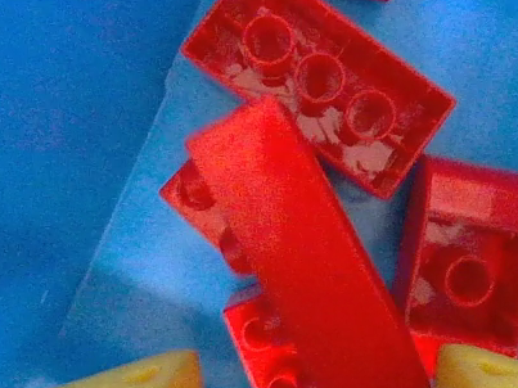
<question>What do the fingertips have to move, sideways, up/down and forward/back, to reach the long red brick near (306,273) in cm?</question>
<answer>0.3 cm left, 1.2 cm up and 1.4 cm forward</answer>
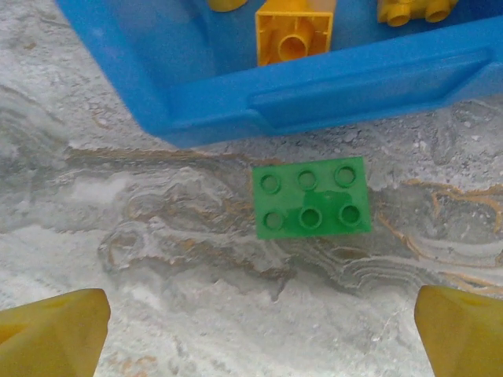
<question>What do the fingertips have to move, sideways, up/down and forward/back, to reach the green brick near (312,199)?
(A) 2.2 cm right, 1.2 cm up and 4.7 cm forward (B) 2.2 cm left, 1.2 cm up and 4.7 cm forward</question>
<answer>A</answer>
